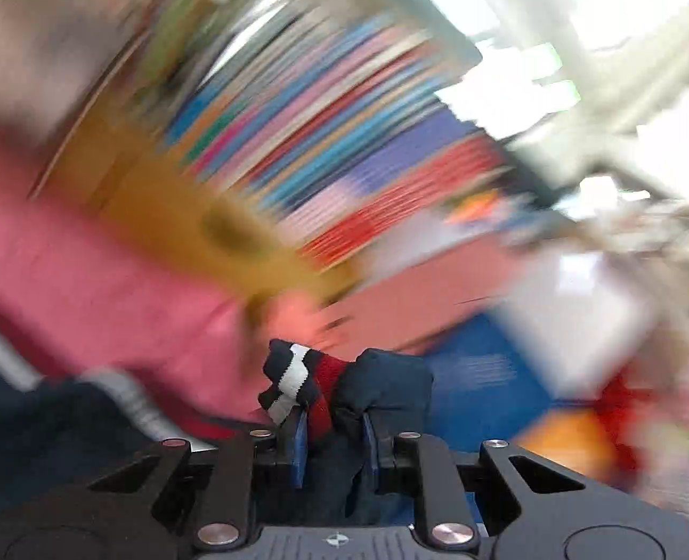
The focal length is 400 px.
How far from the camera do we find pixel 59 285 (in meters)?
0.219

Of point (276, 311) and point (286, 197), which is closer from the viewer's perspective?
point (276, 311)

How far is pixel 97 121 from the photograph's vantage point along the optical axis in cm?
25.8

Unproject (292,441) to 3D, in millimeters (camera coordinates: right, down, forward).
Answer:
(-13, 41, 95)

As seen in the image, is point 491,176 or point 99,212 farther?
point 491,176

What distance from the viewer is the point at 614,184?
54.6cm

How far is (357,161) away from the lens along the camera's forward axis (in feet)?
1.228

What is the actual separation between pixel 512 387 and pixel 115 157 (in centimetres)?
32.3

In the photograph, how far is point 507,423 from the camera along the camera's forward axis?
6.63 inches

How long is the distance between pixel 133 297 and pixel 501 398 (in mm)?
262

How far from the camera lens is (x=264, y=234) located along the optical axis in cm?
35.6

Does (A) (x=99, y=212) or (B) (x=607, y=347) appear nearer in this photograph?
(B) (x=607, y=347)

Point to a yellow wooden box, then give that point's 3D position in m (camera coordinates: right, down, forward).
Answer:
(202, 227), at (-0.120, -0.046, 0.321)

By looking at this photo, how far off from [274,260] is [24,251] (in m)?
0.215

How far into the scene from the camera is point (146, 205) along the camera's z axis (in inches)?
11.80

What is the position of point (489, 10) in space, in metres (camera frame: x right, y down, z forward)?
(0.208, -0.397, 0.453)

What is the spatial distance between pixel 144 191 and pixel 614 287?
0.334 m

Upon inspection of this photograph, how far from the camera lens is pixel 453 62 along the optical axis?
365mm
